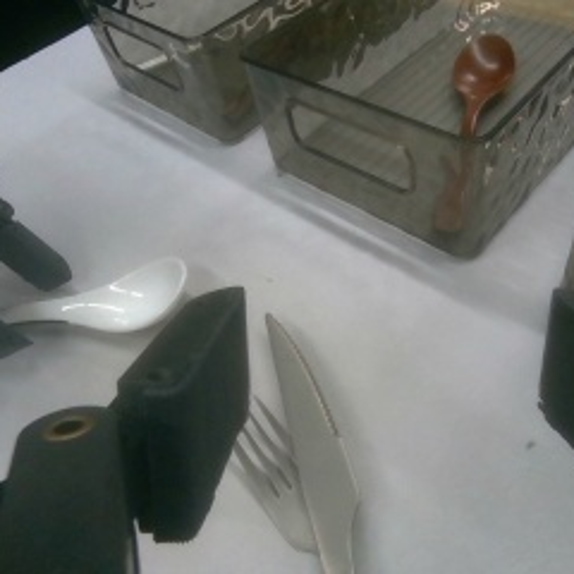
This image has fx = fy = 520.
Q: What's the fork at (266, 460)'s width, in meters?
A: 0.021 meters
